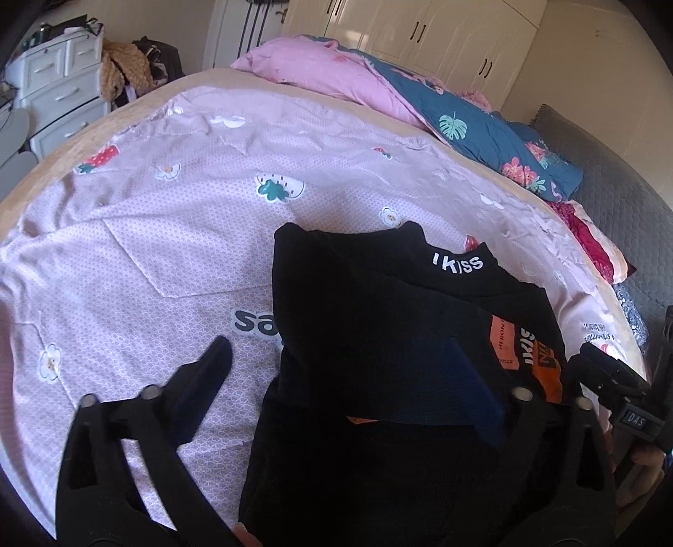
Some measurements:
Where in the image do you see any bedspread, and how far from the camera (in millimetres)? Format: JSON
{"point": [168, 210], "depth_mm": 213}
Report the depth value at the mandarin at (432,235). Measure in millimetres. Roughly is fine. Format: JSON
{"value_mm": null}
i need the depth for the surface at (128,182)
Measure in millimetres. Roughly is fine. Format: JSON
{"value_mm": 222}
